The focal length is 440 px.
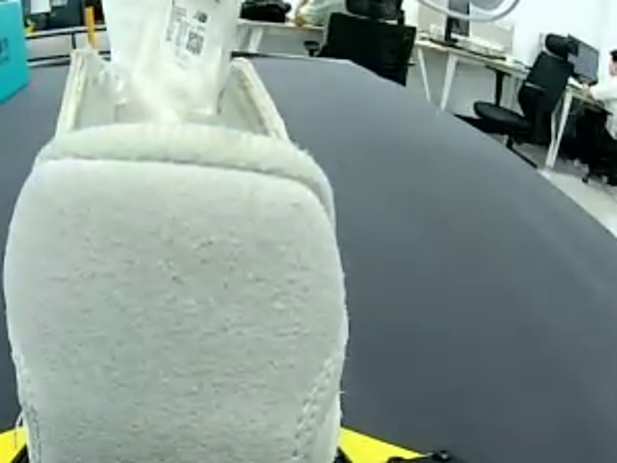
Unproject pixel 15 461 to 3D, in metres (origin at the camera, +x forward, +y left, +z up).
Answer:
(0.063, 0.056, -0.047)

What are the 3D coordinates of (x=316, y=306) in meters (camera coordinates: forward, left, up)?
(0.060, -0.001, -0.010)

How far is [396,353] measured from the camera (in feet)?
0.634

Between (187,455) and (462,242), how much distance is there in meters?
0.276

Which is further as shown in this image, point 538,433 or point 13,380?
point 538,433

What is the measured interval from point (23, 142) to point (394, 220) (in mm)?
353

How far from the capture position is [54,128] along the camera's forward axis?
1.315 ft

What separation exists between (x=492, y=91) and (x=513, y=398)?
3.944 metres

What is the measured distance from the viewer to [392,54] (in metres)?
2.099

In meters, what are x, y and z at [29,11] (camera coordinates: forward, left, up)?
(2.142, 1.692, 1.523)

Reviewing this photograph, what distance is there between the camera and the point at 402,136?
1.640 ft

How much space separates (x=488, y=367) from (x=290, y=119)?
1.196ft

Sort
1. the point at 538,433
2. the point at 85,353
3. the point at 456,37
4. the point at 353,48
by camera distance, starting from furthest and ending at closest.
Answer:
the point at 456,37 > the point at 353,48 > the point at 538,433 > the point at 85,353

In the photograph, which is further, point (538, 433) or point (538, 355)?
point (538, 355)

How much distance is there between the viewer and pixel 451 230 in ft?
1.019

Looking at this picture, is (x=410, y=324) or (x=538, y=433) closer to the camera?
(x=538, y=433)

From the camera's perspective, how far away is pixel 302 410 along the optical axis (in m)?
0.060

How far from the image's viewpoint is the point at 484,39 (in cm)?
344.0

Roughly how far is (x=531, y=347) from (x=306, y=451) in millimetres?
199

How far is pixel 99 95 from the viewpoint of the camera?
12.1 centimetres

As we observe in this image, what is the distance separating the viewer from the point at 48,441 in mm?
51

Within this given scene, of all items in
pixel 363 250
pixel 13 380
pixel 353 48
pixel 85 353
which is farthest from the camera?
pixel 353 48

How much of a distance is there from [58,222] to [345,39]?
2.344 m
